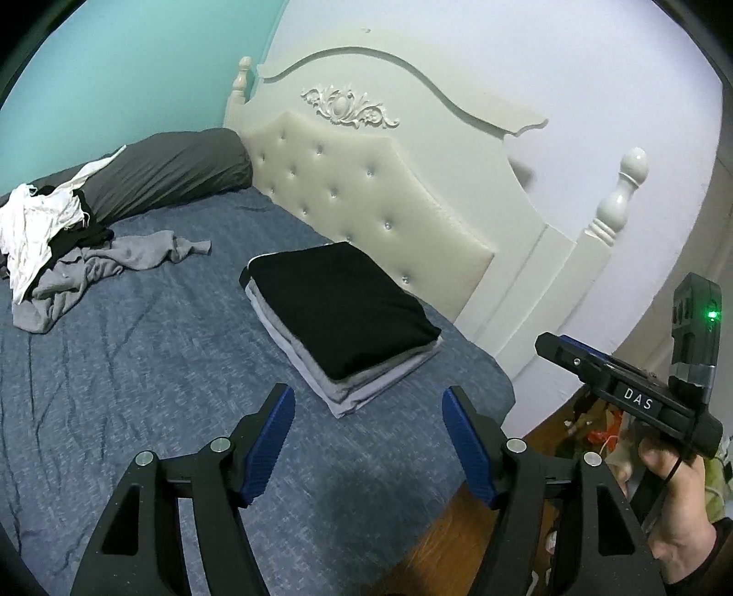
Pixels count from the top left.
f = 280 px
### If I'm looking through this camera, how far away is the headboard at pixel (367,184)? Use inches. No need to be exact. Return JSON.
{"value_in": 26}

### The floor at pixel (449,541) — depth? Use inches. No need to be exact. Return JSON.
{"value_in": 26}

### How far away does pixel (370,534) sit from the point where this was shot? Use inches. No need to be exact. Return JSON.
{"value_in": 11}

